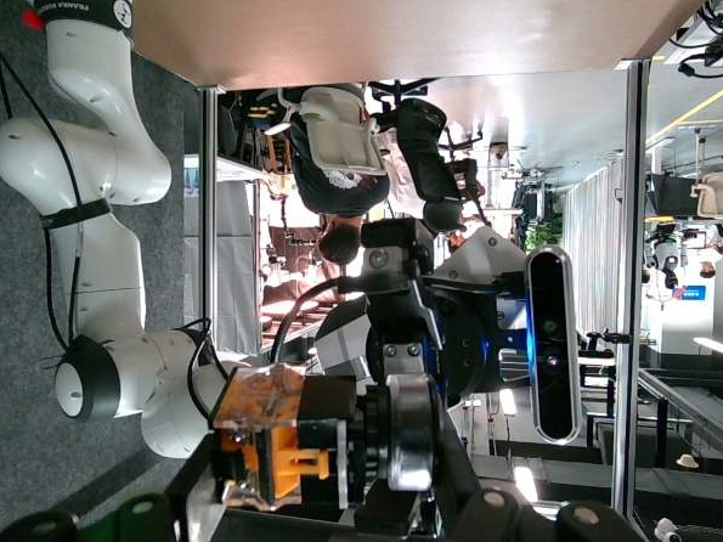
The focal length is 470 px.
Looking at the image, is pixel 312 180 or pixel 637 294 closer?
pixel 637 294

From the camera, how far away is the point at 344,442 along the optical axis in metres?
0.132

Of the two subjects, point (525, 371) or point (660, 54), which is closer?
point (525, 371)

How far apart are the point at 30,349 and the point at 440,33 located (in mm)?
1061

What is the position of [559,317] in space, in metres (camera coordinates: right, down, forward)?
(0.116, 0.027, 0.274)

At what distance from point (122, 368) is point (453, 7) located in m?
0.861

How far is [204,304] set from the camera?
134.4 cm

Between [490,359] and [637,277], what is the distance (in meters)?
1.054

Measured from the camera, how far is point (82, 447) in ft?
3.403

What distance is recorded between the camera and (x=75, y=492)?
1.027 metres

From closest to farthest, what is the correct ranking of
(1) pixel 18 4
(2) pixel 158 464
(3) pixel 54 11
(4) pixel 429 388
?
(4) pixel 429 388
(3) pixel 54 11
(1) pixel 18 4
(2) pixel 158 464

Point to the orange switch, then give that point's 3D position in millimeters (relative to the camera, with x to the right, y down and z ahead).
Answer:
(288,446), at (-21, 50, 134)

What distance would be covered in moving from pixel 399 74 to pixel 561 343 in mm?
1145

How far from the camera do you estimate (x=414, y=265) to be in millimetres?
291

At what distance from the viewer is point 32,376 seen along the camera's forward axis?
910 mm

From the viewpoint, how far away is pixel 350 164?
2170 millimetres

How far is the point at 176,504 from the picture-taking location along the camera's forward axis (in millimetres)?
117

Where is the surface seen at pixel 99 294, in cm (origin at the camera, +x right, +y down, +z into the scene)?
(-33.9, 3.1, 60.5)
